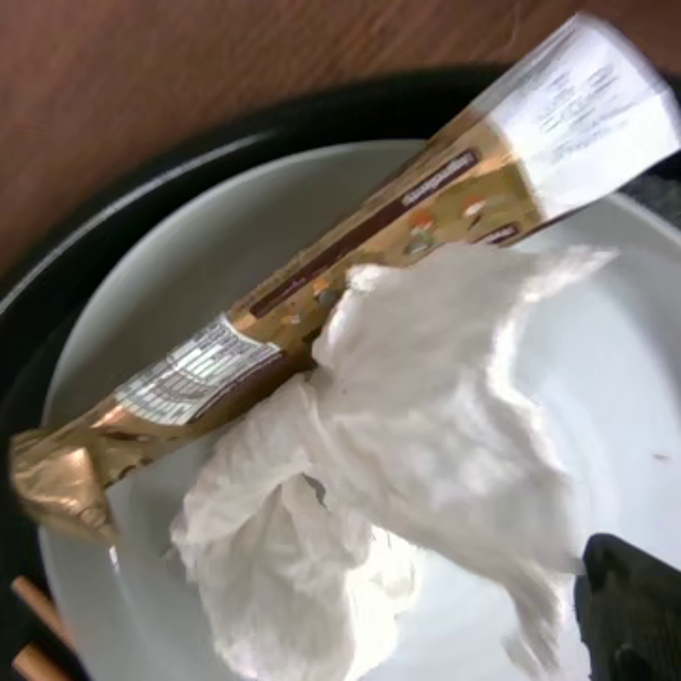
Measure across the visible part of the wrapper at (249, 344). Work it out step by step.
Real size ≈ 15.6 cm
Edge pixels: (21, 503), (649, 67)
Apparent size = sqrt((649 - 21)^2 + (503 - 67)^2) = 765 px
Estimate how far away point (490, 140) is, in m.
0.10
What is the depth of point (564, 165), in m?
0.10
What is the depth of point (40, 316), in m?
0.17
